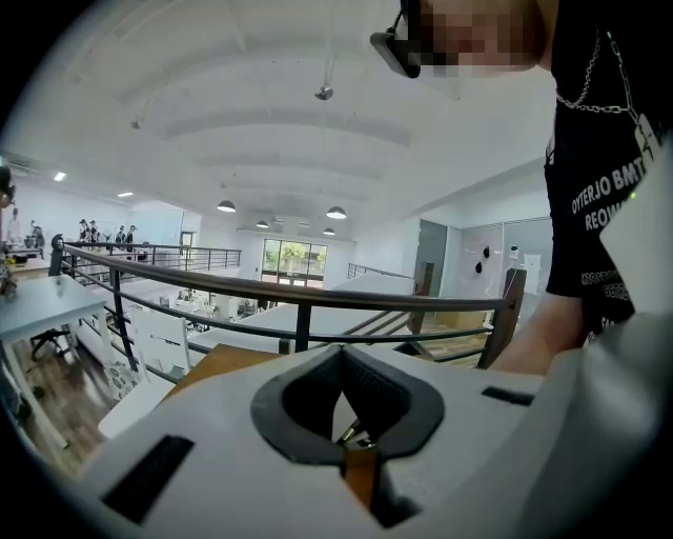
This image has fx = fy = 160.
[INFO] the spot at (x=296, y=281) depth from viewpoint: 7.00 metres
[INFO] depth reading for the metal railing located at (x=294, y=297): 0.66 metres
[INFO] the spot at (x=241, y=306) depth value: 7.34 metres
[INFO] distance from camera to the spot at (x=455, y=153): 1.58 metres
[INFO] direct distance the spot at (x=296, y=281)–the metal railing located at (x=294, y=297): 6.58 metres
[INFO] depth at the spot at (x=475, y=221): 2.96 metres
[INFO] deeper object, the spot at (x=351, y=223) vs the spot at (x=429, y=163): The spot at (x=351, y=223)
